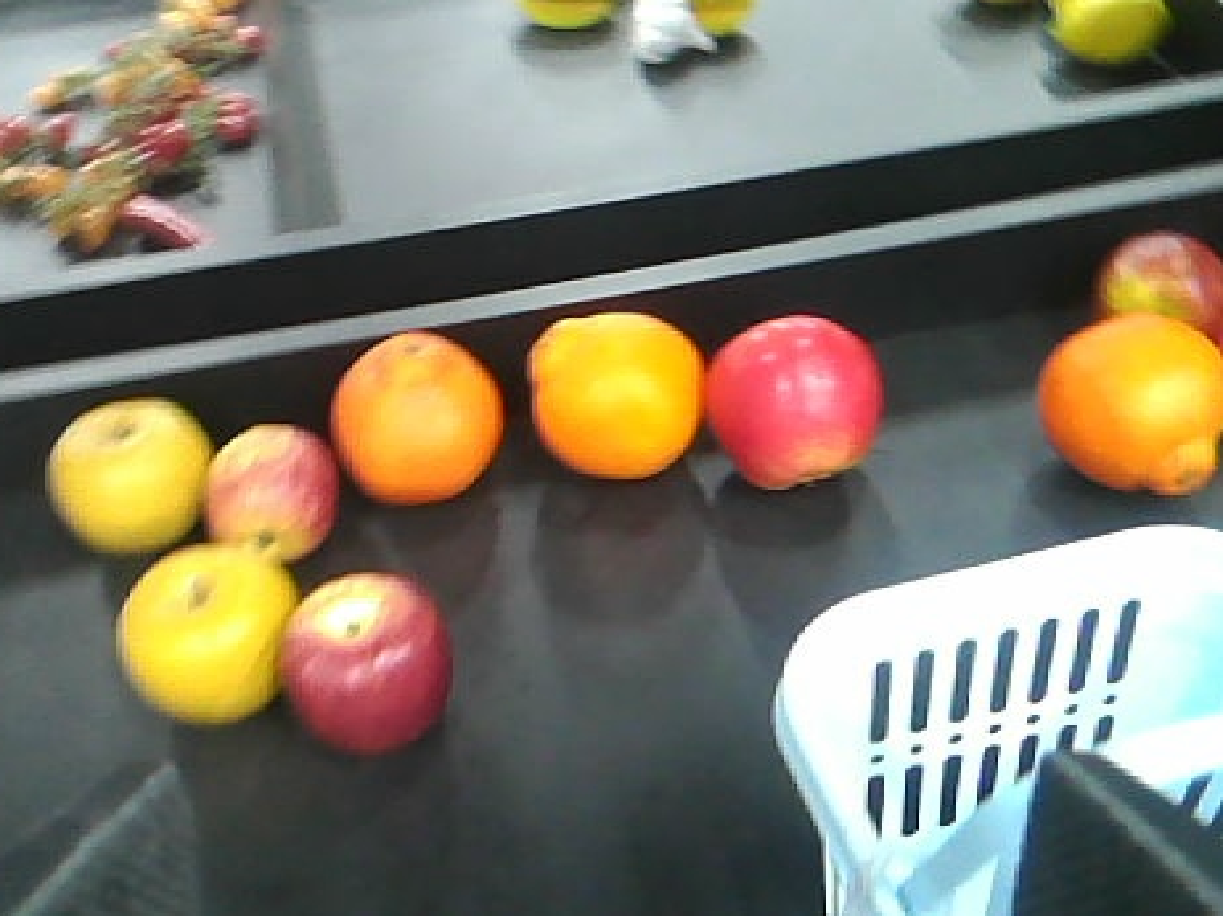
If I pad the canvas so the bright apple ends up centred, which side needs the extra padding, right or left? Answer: Right.
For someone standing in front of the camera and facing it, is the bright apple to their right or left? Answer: Left.
